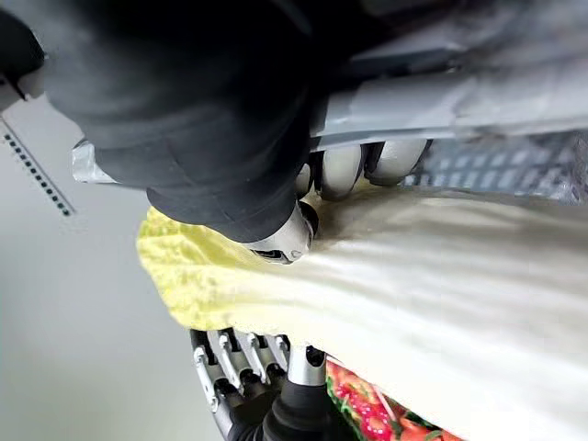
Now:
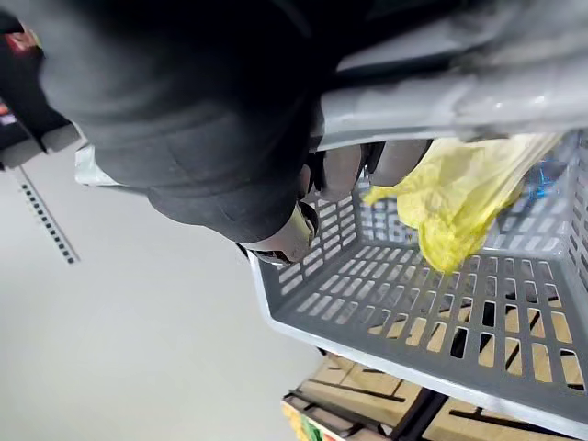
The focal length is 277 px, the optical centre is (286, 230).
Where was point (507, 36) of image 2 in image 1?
on the gripper
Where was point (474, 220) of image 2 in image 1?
hidden
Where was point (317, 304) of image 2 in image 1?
hidden
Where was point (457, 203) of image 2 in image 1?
hidden
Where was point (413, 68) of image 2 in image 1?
on the gripper
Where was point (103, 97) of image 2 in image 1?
on the gripper
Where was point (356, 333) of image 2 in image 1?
hidden
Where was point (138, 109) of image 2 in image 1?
on the gripper
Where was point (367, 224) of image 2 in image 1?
hidden
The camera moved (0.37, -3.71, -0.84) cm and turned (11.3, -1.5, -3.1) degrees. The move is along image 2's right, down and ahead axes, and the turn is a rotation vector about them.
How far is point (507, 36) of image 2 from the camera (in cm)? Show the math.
Same point in image 1: it moves with the camera, so can't triangulate
Depth by eye ≈ 5.4 cm
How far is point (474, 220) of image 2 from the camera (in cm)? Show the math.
Same point in image 1: hidden, so can't triangulate
Depth by eye ≈ 26.0 cm
